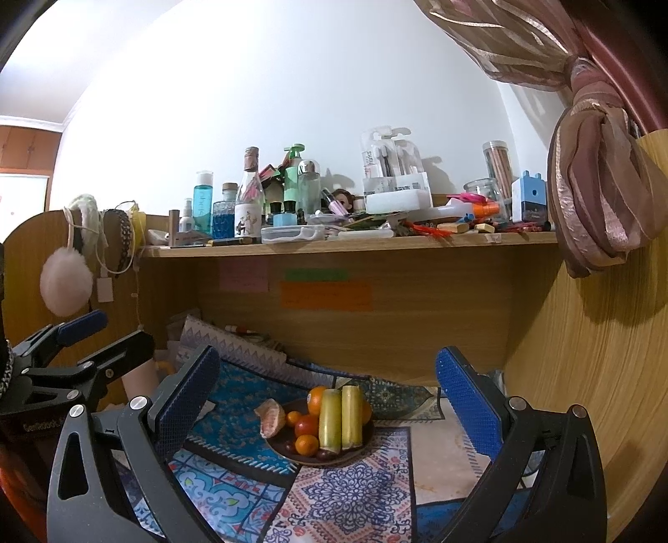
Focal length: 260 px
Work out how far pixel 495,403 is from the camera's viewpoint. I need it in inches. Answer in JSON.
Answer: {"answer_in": 2.5}
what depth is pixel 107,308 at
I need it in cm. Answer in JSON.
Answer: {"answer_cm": 36.3}
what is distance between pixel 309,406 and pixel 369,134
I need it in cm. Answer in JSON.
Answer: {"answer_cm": 52.9}
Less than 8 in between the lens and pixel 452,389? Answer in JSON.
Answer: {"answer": true}
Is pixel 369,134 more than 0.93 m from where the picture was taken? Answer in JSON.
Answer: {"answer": false}
